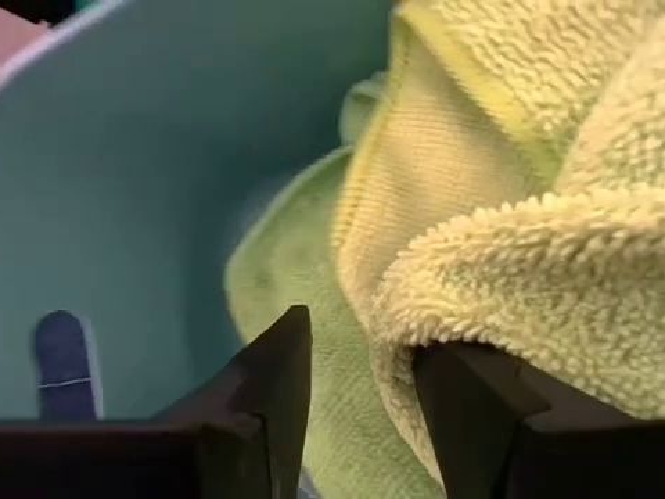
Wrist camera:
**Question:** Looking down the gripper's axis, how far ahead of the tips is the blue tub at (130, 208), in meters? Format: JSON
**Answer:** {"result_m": 0.067}

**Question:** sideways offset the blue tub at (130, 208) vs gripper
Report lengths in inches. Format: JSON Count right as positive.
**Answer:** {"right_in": -3.3}

